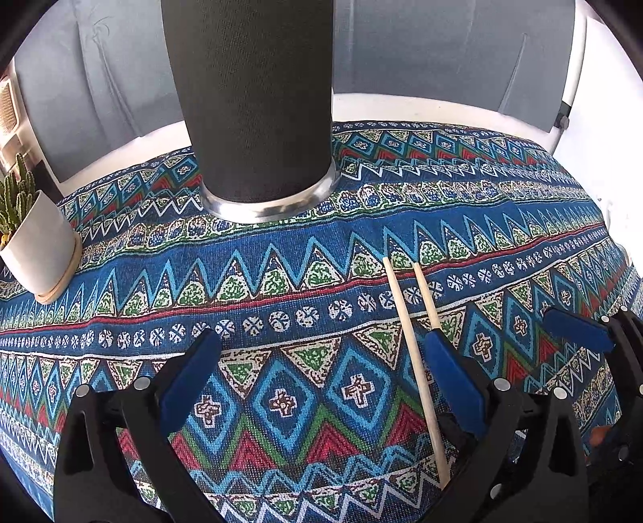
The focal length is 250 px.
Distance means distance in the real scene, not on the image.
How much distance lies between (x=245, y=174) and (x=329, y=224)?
0.063 m

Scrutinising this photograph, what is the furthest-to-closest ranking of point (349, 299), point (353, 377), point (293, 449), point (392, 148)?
point (392, 148) > point (349, 299) > point (353, 377) > point (293, 449)

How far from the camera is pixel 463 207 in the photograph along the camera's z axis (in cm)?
17.4

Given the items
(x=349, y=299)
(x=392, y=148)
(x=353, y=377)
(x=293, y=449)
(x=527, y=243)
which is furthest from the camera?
(x=392, y=148)

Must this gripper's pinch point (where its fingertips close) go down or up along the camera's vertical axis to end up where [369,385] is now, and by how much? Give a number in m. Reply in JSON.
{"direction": "down", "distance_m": 0.022}

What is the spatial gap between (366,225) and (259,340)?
0.317 feet

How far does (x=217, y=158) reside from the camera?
0.438 ft

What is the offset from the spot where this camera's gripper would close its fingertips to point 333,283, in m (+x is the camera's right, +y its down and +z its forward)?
(0.007, -0.023, 0.003)

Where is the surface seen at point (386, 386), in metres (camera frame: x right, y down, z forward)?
(0.030, 0.057, 0.101)

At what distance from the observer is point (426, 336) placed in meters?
0.105

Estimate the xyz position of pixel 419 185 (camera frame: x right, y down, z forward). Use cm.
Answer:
(8.2, -6.3, 18.6)

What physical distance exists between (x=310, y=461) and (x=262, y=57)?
18.5 centimetres

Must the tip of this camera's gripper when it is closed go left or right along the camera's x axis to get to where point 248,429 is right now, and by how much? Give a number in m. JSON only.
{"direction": "left", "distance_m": 0.032}

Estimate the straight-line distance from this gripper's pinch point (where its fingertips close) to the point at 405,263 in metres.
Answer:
0.062

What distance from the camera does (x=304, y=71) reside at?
101 mm

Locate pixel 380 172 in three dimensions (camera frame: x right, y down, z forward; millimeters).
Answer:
(49, -72, 188)

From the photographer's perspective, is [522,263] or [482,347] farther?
[522,263]

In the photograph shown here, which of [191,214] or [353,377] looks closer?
[353,377]

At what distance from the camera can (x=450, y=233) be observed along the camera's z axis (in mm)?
157

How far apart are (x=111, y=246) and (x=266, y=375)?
0.170 metres

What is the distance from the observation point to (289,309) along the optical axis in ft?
0.411

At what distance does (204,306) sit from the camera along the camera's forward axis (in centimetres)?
12.5

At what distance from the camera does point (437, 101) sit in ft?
1.091

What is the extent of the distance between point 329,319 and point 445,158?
0.214 meters

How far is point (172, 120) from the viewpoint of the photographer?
0.280 metres

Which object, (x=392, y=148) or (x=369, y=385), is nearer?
(x=369, y=385)

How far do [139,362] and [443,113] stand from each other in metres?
0.509
